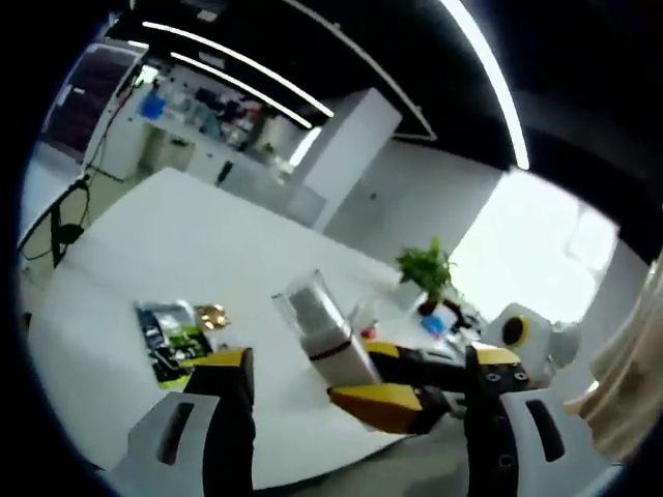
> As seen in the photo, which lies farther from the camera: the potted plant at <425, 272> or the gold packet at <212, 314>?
the potted plant
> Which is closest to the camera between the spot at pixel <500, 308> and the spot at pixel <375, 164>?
the spot at pixel <500, 308>
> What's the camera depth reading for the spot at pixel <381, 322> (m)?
0.78 metres
